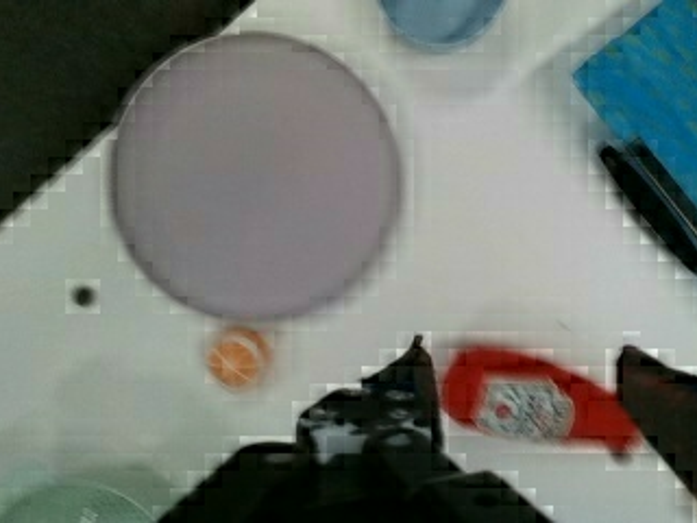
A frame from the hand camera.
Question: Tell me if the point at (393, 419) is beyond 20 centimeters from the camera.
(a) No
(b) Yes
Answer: (a)

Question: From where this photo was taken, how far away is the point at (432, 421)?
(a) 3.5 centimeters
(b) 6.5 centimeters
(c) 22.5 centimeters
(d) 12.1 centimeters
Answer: (d)

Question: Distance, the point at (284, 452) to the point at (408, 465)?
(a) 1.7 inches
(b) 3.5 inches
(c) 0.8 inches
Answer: (c)

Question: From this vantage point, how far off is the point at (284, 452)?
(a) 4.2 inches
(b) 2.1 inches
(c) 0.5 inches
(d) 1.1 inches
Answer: (a)

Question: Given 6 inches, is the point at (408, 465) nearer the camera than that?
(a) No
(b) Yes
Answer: (b)

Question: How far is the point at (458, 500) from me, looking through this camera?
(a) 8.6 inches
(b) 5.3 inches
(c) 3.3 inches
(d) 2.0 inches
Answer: (c)

